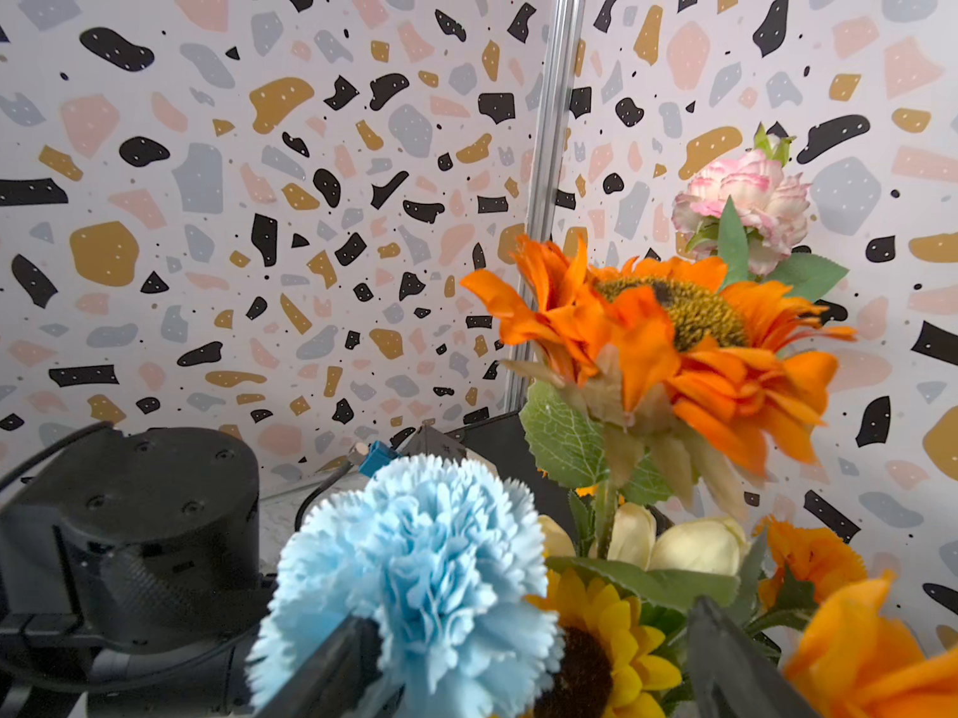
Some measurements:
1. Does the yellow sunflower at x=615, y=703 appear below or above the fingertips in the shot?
below
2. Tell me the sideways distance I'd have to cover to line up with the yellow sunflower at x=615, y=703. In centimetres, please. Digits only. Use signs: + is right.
+3
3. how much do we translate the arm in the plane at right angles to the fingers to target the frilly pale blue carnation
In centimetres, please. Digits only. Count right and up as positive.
[-2, +1]
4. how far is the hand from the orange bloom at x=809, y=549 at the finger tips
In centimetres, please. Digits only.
21
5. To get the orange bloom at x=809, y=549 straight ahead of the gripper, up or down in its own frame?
down
